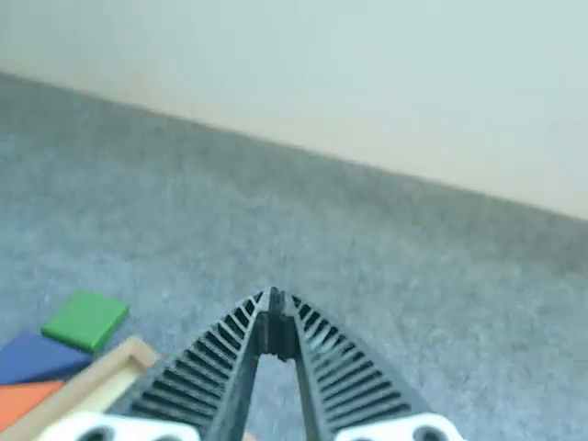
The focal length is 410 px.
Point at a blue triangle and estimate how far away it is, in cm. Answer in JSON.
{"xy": [31, 357], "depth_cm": 22.7}
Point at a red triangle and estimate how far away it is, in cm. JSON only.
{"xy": [19, 399], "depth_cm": 20.9}
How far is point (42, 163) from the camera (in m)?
0.39
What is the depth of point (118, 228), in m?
0.33
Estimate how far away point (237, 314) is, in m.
0.11
